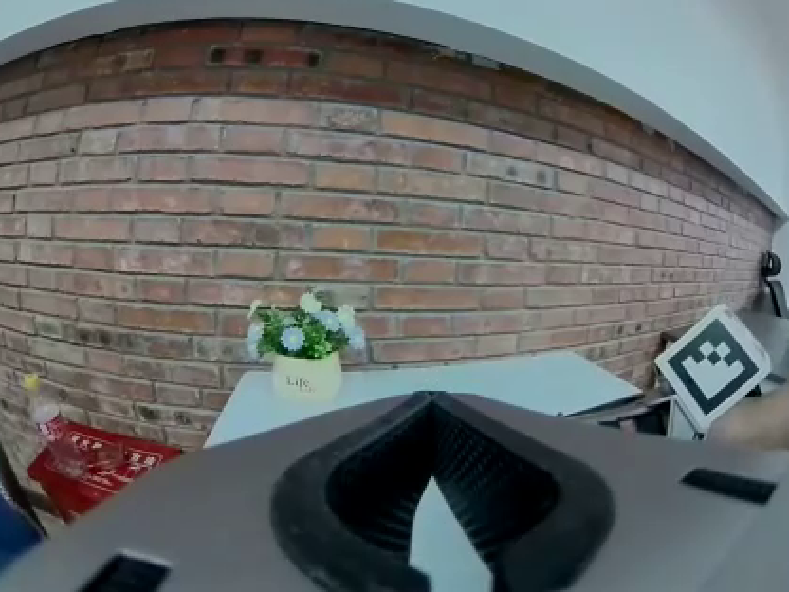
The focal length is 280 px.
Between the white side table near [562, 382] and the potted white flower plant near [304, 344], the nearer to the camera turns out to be the potted white flower plant.
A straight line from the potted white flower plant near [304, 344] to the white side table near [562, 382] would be 529 millimetres long.
